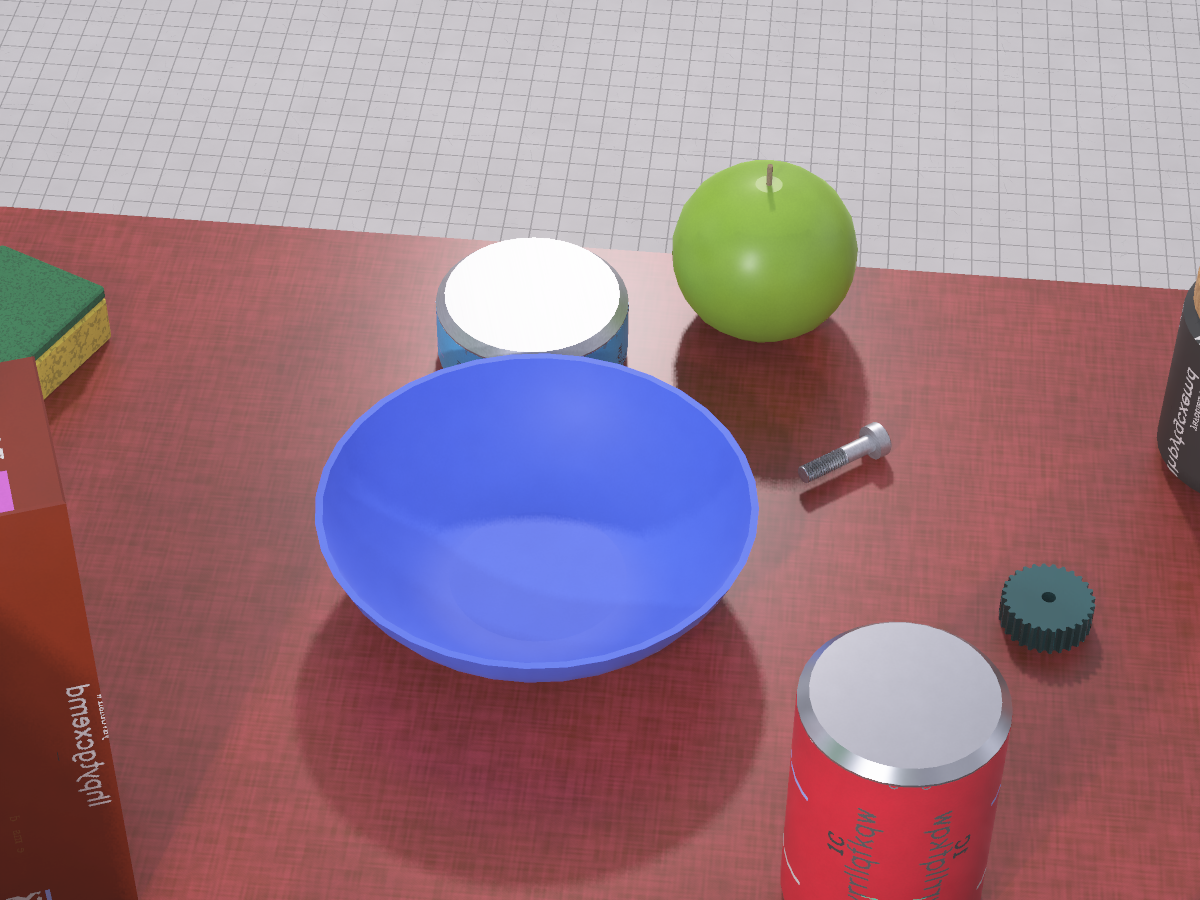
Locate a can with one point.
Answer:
[532, 304]

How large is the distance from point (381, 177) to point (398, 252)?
1.46m

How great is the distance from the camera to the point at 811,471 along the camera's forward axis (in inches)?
45.14

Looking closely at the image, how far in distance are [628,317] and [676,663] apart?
18.6cm

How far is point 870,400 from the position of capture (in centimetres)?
119.4

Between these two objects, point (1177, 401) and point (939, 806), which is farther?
point (1177, 401)

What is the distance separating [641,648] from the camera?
1.02 m

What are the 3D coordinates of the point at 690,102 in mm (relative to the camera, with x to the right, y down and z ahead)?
(94, -360, 2806)

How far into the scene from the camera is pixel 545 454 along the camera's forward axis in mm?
1148

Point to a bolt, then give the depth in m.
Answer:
(850, 452), 1.154 m

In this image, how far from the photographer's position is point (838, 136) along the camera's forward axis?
2.77m

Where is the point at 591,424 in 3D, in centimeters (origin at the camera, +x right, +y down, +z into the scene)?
(-0.4, -1.1, 114.6)

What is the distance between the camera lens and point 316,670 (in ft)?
3.54

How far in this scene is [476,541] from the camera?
44.24 inches

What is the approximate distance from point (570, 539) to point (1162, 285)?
5.215 feet

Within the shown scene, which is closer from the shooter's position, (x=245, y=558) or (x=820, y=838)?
(x=820, y=838)

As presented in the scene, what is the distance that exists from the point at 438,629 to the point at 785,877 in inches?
7.29

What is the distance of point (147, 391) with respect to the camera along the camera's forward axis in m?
1.19

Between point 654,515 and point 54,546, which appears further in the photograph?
point 654,515
